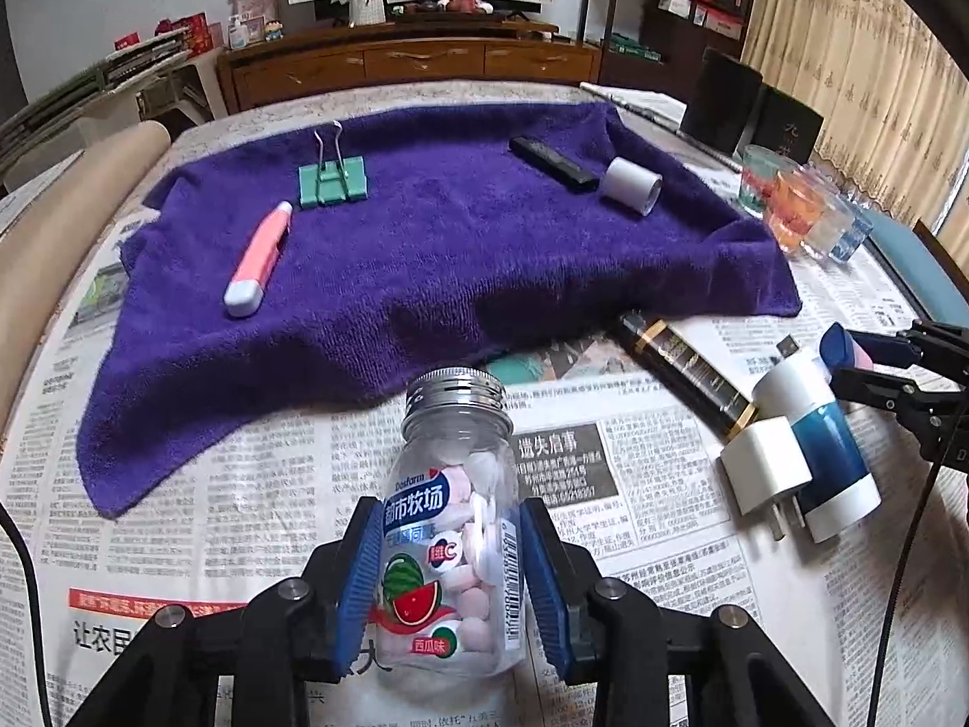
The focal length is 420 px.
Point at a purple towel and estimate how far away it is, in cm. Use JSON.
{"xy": [565, 264], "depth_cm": 14.7}
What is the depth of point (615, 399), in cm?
15.9
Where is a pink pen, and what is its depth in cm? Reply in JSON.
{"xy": [245, 291], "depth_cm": 17.2}
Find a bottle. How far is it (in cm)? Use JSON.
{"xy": [447, 610], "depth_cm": 8.2}
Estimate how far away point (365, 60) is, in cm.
140.6
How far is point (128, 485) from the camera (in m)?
0.131
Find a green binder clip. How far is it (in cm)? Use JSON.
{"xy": [328, 183], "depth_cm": 22.4}
